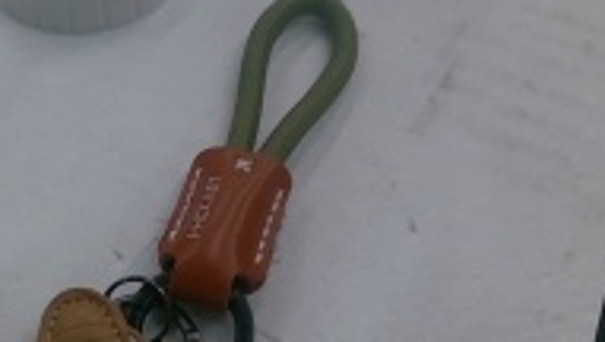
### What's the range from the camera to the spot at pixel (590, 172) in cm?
~19.0 cm

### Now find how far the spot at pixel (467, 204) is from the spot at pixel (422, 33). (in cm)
~6.1 cm

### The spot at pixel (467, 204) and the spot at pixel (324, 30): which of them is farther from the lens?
the spot at pixel (324, 30)

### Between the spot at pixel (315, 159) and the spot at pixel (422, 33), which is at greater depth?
the spot at pixel (422, 33)

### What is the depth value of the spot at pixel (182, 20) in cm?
~20.5 cm

